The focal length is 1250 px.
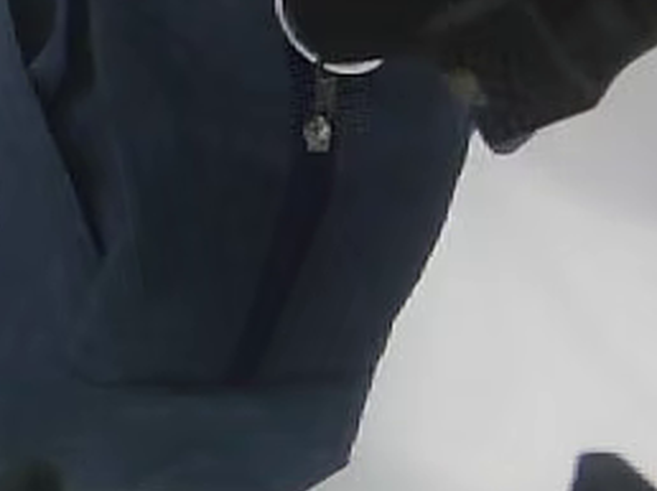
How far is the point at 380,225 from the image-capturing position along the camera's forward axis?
302 mm

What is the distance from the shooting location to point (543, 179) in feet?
1.85

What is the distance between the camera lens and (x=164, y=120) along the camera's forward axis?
28.6cm

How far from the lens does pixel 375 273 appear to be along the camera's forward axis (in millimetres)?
309

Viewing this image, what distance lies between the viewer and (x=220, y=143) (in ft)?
0.95

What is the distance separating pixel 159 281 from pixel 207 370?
0.03 meters

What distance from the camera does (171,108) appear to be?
286mm

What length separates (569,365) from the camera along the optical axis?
51.0 centimetres

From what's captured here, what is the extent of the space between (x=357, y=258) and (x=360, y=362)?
0.04 metres

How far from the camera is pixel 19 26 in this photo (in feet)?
1.08

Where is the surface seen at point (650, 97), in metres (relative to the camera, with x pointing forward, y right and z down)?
(0.619, 0.158, -0.073)

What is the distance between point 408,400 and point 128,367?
0.612 feet

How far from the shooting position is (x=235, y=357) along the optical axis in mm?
314

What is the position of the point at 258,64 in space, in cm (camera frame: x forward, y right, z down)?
(28.8, -1.6, -4.2)

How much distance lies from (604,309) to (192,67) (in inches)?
11.58

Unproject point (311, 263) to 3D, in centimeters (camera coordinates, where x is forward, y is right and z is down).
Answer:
(30.3, -0.4, 0.4)

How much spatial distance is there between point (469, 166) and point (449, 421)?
129 mm
